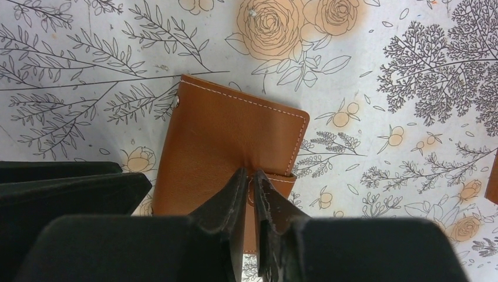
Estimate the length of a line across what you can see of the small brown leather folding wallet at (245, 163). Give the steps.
Real size ≈ 8.9 cm
Edges: (164, 143), (294, 176)
Size in pixels = √((294 − 164)² + (176 − 143)²) = 134 px
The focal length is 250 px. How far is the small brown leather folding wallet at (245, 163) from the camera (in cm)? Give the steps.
Depth = focal length × real size / size in pixels = 250 × 8.9 / 134 = 16.6 cm
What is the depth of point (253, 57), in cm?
15.2
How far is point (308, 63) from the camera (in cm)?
15.8
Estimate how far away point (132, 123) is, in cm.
15.3
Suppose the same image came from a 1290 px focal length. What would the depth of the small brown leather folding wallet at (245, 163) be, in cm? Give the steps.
Depth = focal length × real size / size in pixels = 1290 × 8.9 / 134 = 85.7 cm
